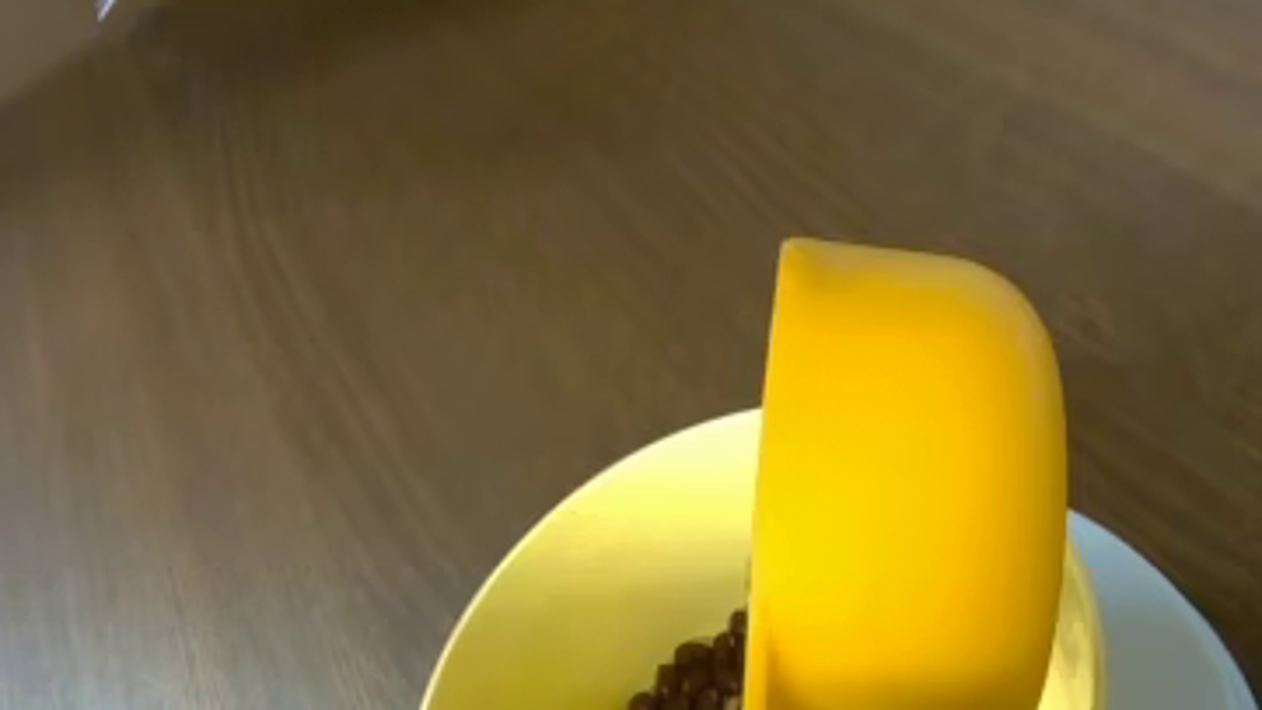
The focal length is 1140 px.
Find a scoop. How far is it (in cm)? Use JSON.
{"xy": [907, 547], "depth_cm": 10.1}
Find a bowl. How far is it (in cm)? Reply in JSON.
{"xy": [620, 582], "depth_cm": 23.0}
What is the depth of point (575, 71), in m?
0.508
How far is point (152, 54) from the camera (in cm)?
70.8
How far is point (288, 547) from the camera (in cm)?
37.9
